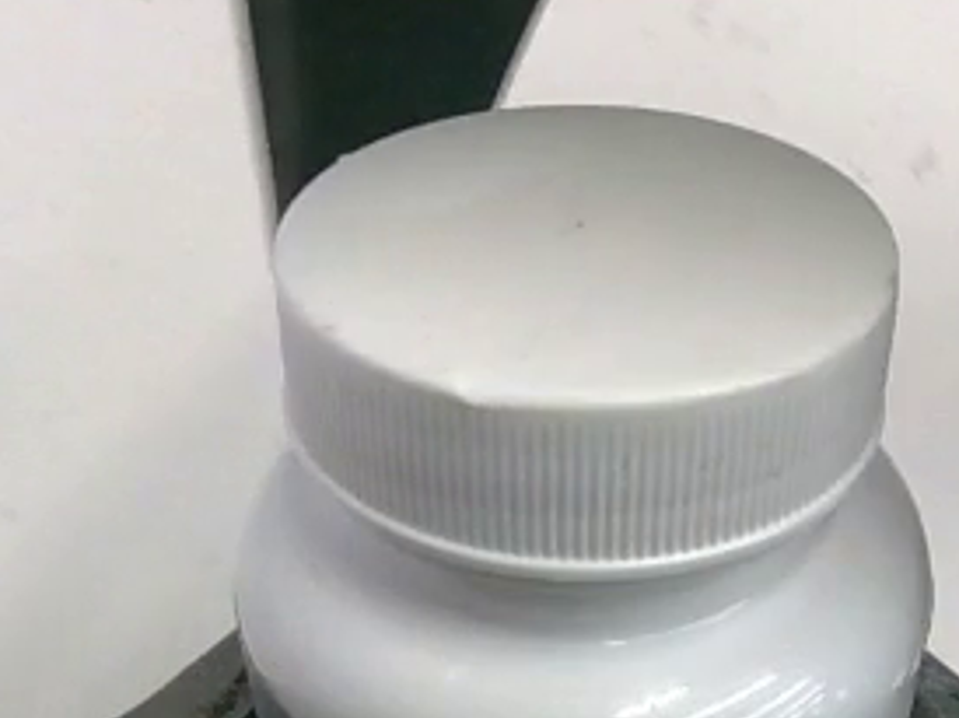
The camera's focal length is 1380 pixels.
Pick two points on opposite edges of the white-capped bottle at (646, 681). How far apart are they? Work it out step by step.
Real size: about 4.6 cm
Endpoints: (244, 640), (912, 709)
Apparent size = sqrt((912 - 244)^2 + (709 - 640)^2) = 672 px
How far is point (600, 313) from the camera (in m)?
0.078
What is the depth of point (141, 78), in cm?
41.5
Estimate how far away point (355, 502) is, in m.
0.080
